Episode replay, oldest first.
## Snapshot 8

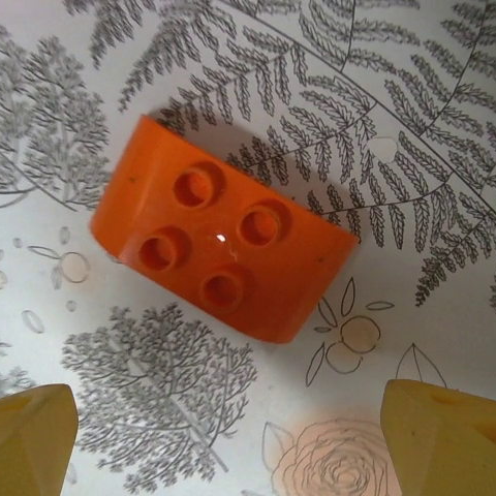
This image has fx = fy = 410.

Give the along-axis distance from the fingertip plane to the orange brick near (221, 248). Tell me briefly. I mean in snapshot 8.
About 0.01 m.
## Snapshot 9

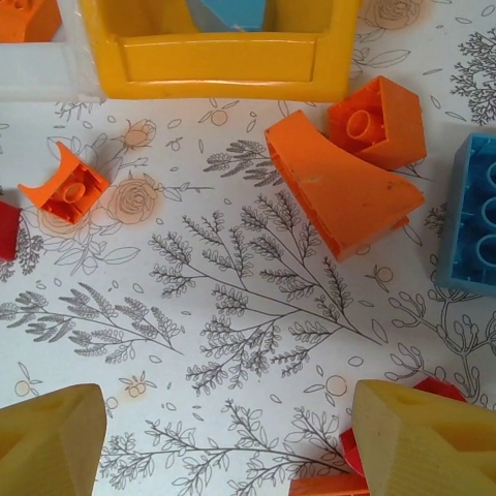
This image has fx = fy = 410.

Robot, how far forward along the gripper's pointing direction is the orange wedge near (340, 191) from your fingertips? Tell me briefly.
0.09 m.
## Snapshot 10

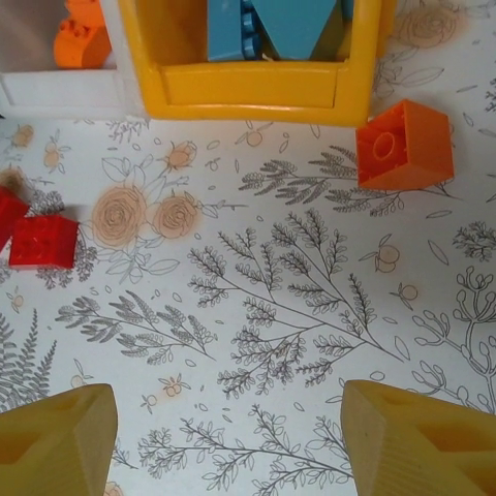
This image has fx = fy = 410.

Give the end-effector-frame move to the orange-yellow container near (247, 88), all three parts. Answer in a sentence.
0.01 m to the right, 0.06 m up and 0.14 m forward to get there.
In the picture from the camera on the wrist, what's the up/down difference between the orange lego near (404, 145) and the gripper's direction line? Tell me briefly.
A correction of 0.04 m up.
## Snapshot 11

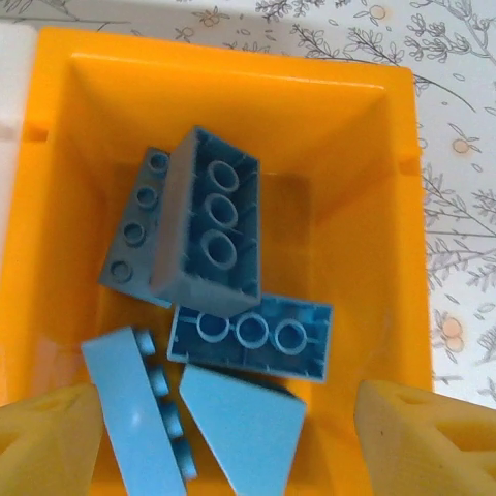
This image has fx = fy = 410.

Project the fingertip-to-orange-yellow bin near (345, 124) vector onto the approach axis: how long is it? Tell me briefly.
About 0.08 m, forward only.
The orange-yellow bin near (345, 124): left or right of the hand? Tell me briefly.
right
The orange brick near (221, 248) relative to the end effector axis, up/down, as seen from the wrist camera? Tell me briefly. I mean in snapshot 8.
0.03 m up in the wrist view.
